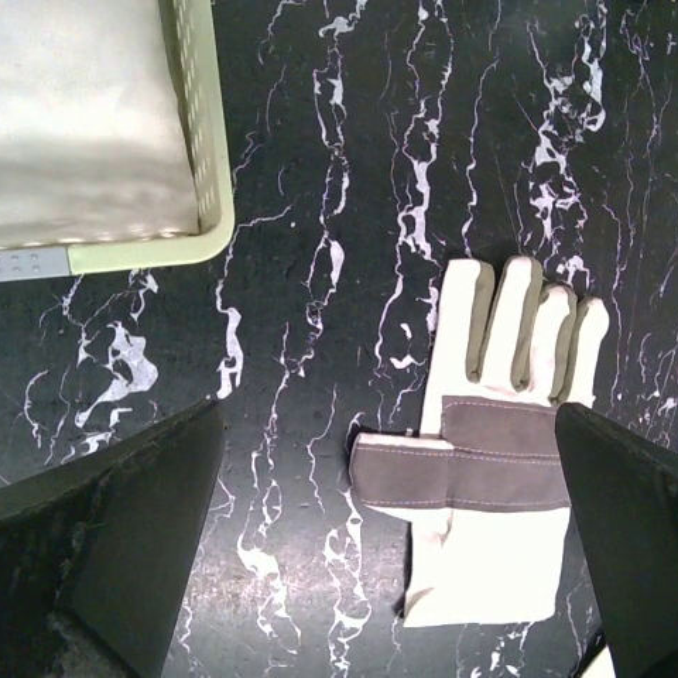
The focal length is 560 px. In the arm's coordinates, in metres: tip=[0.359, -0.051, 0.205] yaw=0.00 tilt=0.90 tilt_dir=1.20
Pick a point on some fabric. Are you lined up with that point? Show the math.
Fabric: at (68, 141)
Going straight down, the gripper lands at: (254, 360)
Offset right in the image ≈ -0.092 m
Offset up in the image ≈ 0.109 m
Image right, in the arm's axes = (cos(yaw), sin(yaw)) = (cos(0.00), sin(0.00)) = (1.000, 0.000)
Image up, in the arm's axes = (-sin(yaw), cos(yaw)) = (0.000, 1.000)
Move = offset right × image right + offset up × image up = -0.092 × (1.000, 0.000) + 0.109 × (0.000, 1.000) = (-0.092, 0.109) m
New position = tip + move = (0.359, -0.051) + (-0.092, 0.109) = (0.267, 0.058) m
Distance to move = √((-0.092)² + 0.109²) = 0.143 m
Lined up (within 0.02 m)? 0.143 ≥ 0.02, so no
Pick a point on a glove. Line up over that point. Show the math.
Glove: at (476, 483)
Going straight down, the gripper lands at: (254, 360)
Offset right in the image ≈ 0.141 m
Offset up in the image ≈ -0.086 m
Image right, in the arm's axes = (cos(yaw), sin(yaw)) = (cos(0.00), sin(0.00)) = (1.000, 0.000)
Image up, in the arm's axes = (-sin(yaw), cos(yaw)) = (0.000, 1.000)
Move = offset right × image right + offset up × image up = 0.141 × (1.000, 0.000) + (-0.086) × (0.000, 1.000) = (0.141, -0.086) m
New position = tip + move = (0.359, -0.051) + (0.141, -0.086) = (0.500, -0.137) m
Distance to move = √(0.141² + (-0.086)²) = 0.165 m
Lined up to begin with (within 0.02 m)? 0.165 ≥ 0.02, so no
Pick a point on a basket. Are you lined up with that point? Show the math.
Basket: at (191, 21)
Going straight down, the gripper lands at: (254, 360)
Offset right in the image ≈ -0.040 m
Offset up in the image ≈ 0.151 m
Image right, in the arm's axes = (cos(yaw), sin(yaw)) = (cos(0.00), sin(0.00)) = (1.000, 0.000)
Image up, in the arm's axes = (-sin(yaw), cos(yaw)) = (0.000, 1.000)
Move = offset right × image right + offset up × image up = -0.040 × (1.000, 0.000) + 0.151 × (0.000, 1.000) = (-0.040, 0.151) m
New position = tip + move = (0.359, -0.051) + (-0.040, 0.151) = (0.319, 0.100) m
Distance to move = √((-0.040)² + 0.151²) = 0.156 m
Lined up (within 0.02 m)? 0.156 ≥ 0.02, so no
